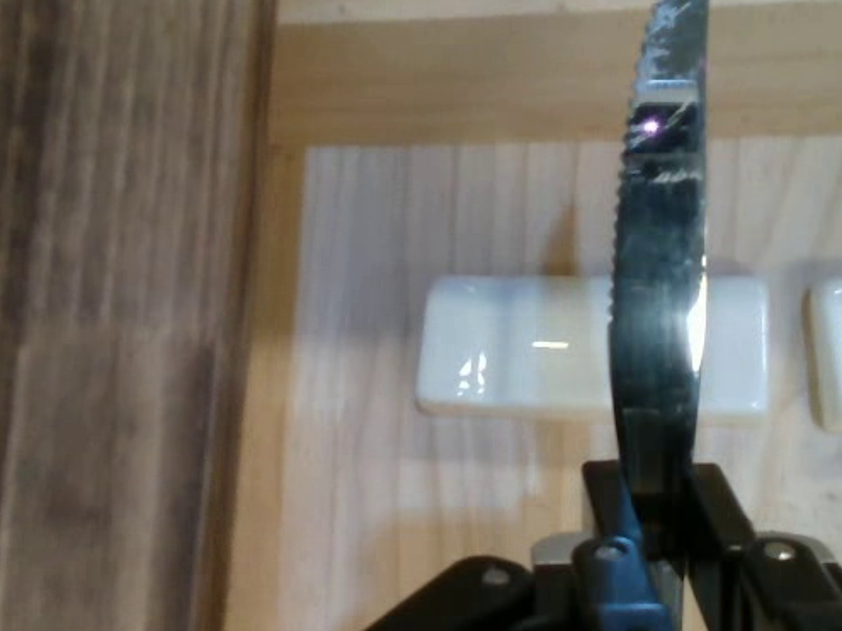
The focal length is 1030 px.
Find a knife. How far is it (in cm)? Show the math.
Location: (659, 267)
Opposite edges: (614, 242), (702, 247)
Size in pixels = sqrt((702 - 614)**2 + (247 - 242)**2) = 88 px
True size ~ 1.3 cm
Depth = focal length * true size / size in pixels = 1030 * 1.3 / 88 = 15.2 cm
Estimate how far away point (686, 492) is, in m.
0.17
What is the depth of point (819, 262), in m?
0.32
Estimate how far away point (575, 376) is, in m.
0.30
